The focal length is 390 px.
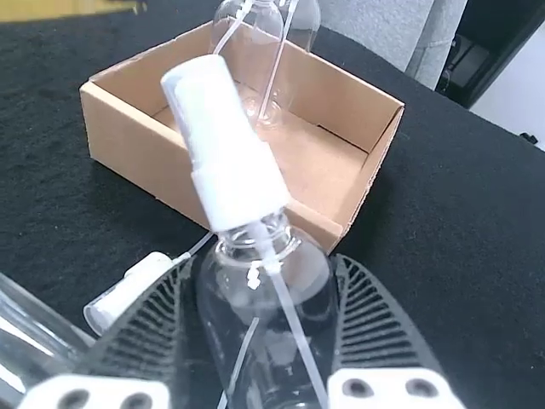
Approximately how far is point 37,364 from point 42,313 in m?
0.022

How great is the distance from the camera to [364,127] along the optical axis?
0.301m

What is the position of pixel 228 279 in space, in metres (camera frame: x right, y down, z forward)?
(-0.011, 0.022, 0.106)

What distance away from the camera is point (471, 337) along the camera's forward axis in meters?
0.230

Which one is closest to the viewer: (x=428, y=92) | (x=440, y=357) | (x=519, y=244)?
(x=440, y=357)

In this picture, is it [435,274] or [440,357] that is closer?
[440,357]

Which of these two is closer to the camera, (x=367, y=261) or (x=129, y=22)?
(x=367, y=261)

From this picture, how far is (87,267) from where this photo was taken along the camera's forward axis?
7.72 inches

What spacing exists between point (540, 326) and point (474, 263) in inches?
2.12

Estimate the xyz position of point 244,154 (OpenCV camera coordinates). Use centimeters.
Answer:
(-0.6, -1.1, 9.1)

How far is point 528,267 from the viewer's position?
0.919ft

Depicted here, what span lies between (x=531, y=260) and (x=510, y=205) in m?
0.053

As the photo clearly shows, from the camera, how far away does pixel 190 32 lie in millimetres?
265

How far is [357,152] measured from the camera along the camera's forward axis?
12.27 inches

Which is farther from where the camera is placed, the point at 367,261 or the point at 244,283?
the point at 367,261

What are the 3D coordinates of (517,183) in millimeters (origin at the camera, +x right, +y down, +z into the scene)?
(221, -14, 343)

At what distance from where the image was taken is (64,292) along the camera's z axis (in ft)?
0.609

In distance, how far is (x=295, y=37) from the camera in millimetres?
254

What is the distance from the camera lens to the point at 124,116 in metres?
0.195

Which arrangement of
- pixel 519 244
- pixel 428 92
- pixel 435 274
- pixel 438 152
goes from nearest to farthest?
pixel 435 274 < pixel 519 244 < pixel 438 152 < pixel 428 92

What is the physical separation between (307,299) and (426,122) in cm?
31.2

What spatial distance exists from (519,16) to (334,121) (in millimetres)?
1482

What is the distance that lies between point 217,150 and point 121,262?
0.450 feet
